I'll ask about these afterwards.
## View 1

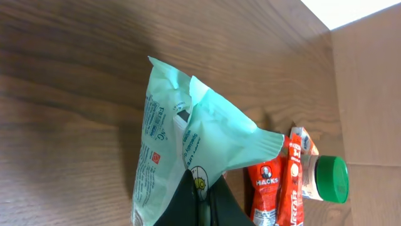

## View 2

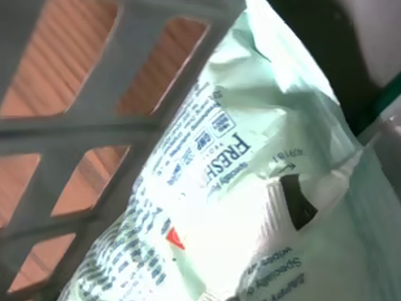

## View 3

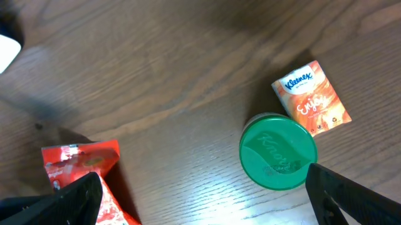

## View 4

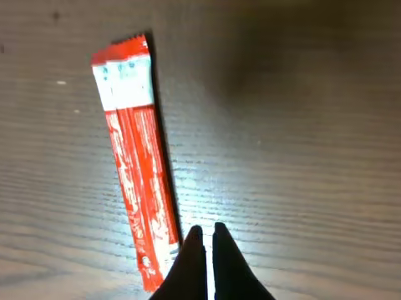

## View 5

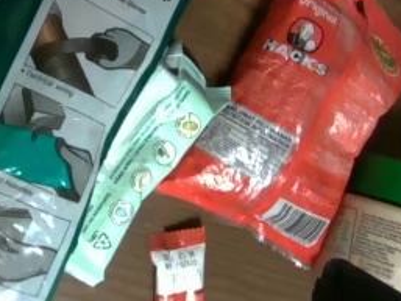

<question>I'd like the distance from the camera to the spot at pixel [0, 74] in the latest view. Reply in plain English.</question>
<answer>21 centimeters, roughly.</answer>
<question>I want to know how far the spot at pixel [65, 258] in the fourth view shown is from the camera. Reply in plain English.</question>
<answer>I'd say 18 centimeters.</answer>
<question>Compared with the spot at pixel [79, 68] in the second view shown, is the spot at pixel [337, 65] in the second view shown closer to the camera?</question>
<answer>yep</answer>
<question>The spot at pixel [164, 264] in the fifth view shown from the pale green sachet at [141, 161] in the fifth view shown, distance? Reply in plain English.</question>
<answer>roughly 7 centimeters</answer>
